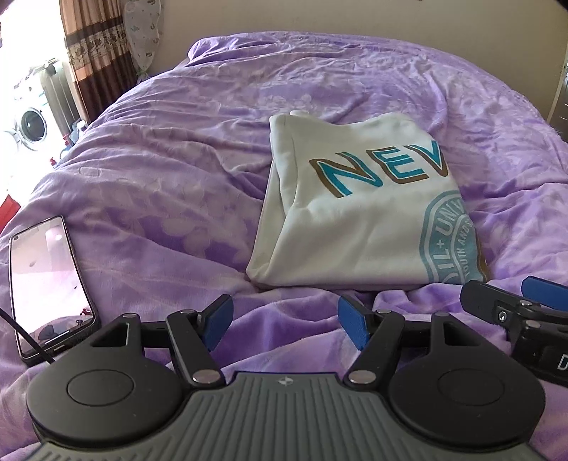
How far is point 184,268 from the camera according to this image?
0.203 meters

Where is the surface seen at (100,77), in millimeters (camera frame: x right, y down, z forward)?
(-1100, -960, 1069)

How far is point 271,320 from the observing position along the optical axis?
188 mm

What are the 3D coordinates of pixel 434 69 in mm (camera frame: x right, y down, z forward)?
(567, -639, 733)

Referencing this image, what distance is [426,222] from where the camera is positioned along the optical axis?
0.239 meters

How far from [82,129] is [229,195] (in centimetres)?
176.2

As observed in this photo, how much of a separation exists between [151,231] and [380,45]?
1.246 m

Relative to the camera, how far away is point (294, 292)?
219 mm

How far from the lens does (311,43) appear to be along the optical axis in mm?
887

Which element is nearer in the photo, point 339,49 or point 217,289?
point 217,289

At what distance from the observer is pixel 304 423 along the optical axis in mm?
46

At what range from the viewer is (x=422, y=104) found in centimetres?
51.6

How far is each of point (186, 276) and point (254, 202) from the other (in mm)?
116

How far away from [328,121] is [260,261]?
1.081 ft

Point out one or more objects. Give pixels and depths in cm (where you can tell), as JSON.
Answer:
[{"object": "purple bedspread", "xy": [160, 170], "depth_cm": 27.2}, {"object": "white T-shirt", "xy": [359, 213], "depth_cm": 25.0}, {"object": "curtain", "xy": [96, 46]}, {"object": "smartphone", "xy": [50, 284]}, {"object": "washing machine", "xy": [32, 124]}]

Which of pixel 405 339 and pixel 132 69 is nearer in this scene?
pixel 405 339

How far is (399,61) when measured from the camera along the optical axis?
762 mm

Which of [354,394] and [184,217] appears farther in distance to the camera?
[184,217]
